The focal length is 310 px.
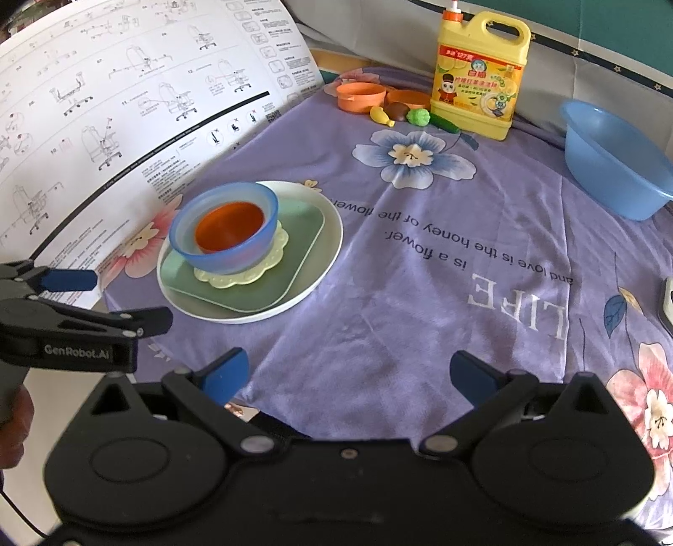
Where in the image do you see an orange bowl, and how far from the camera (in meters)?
(227, 228), 0.268 meters

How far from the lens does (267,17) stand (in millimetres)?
523

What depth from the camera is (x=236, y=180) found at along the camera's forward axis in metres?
0.386

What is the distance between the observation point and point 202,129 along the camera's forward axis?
437mm

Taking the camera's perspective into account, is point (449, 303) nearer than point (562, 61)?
Yes

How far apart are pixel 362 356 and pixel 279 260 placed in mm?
112

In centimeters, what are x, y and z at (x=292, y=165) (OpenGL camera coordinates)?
(-7.4, 15.2, -40.0)

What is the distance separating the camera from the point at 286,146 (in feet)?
1.426

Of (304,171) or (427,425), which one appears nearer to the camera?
(427,425)

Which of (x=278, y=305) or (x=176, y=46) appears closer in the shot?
(x=278, y=305)

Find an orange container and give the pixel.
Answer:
(360, 98)

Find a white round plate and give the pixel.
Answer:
(319,276)

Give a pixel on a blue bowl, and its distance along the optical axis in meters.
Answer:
[252,248], 0.241 meters

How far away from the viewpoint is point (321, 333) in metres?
0.241

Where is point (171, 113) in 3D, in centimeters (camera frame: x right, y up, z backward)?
(-28.4, 26.6, -39.6)

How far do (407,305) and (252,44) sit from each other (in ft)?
2.039

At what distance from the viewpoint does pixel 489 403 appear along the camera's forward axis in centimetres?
6.9

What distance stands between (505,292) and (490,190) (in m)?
0.166

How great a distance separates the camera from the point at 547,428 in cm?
5.3

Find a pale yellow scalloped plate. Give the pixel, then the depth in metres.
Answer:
(235, 276), 0.260 metres

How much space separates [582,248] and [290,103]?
60.1 cm

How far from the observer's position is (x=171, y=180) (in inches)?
15.87

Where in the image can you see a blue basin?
[614, 160]
